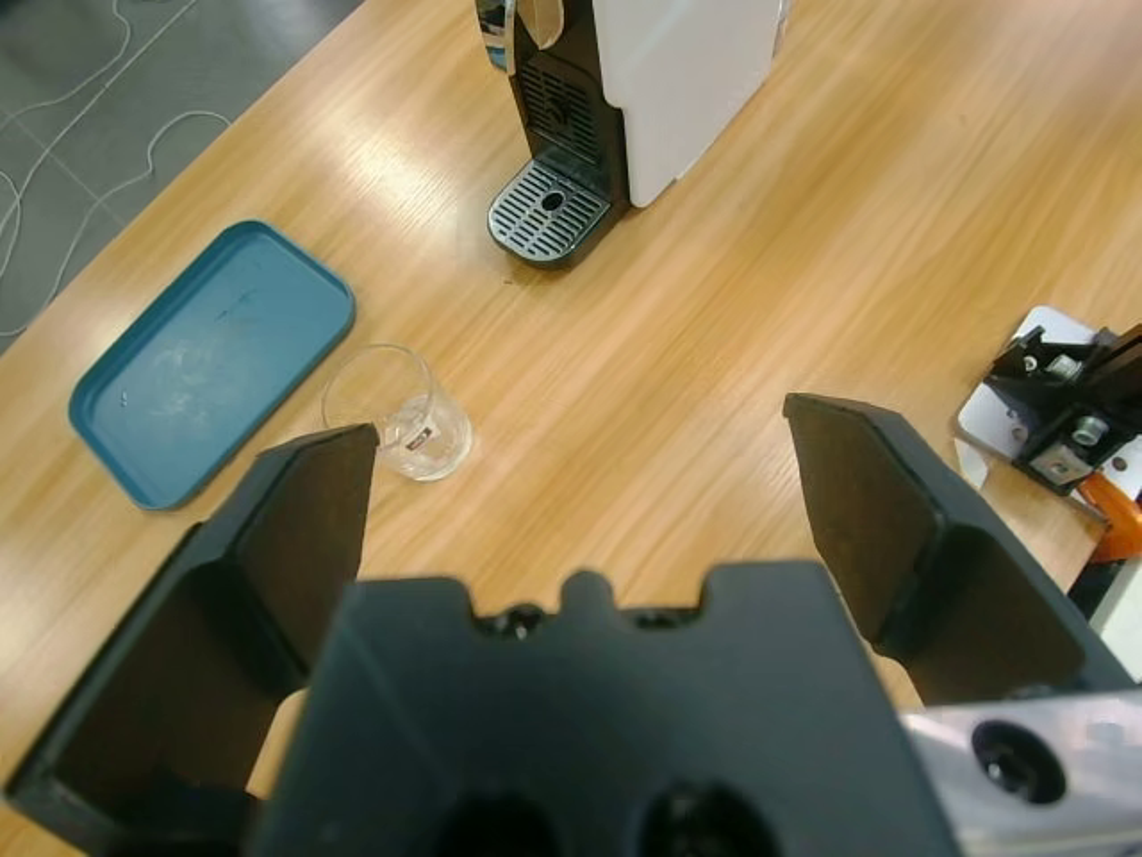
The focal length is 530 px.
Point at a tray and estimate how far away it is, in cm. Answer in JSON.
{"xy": [206, 357], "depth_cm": 45.0}
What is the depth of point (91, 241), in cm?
159.7
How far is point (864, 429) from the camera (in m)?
0.09
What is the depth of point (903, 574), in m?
0.08
